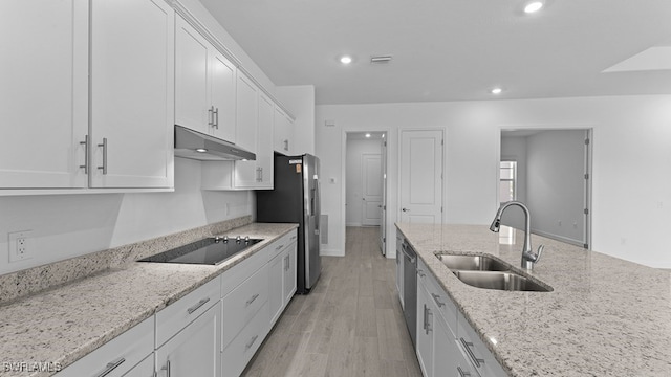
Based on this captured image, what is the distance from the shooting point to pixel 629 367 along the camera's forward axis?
2.20 ft

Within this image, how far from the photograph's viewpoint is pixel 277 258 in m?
2.62

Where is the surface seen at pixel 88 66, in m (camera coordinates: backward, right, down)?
(-1.12, -0.98, -0.48)

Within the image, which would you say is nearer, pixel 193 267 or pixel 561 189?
pixel 193 267

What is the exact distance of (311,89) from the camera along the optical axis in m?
4.25

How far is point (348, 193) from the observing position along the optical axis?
9062 mm

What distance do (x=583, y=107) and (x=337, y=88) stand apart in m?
4.18

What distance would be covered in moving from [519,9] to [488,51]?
78 centimetres

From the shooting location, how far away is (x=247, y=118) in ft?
8.67

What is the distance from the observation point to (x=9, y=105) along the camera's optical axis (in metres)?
0.88

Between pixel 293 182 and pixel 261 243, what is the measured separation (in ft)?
4.10

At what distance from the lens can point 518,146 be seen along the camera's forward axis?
803cm

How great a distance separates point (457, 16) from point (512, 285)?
7.46 ft

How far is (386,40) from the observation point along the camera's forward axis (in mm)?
2928

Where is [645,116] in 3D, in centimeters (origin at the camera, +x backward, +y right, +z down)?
(-464, 508, -118)

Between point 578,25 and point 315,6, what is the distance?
2457 millimetres

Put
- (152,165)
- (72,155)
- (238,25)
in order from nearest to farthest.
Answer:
(72,155) < (152,165) < (238,25)

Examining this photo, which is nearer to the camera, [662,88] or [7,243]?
[7,243]

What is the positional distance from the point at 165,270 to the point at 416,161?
14.3ft

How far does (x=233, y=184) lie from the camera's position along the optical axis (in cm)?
249

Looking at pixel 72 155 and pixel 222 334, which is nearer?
pixel 72 155

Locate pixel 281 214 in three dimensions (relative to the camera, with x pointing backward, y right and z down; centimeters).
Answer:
(-342, -65, 31)

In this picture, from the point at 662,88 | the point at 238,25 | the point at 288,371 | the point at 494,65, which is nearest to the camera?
the point at 288,371
